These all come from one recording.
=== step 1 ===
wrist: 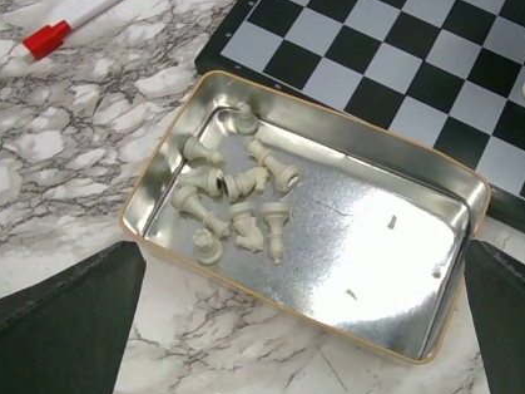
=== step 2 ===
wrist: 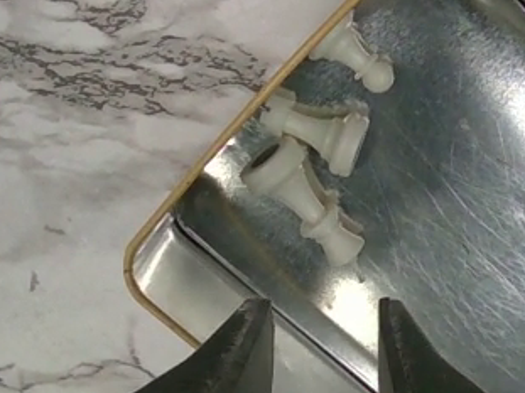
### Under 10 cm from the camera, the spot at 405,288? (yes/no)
No

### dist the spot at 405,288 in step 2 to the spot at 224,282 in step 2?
5.5 cm

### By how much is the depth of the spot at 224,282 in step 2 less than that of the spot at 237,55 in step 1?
15.8 cm

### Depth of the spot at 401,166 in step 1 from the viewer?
34.6 cm

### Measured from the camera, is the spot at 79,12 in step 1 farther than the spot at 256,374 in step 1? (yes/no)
Yes

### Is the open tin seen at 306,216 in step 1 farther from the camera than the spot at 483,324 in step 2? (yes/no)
Yes

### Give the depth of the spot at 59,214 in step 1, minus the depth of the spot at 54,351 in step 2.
12.7 cm

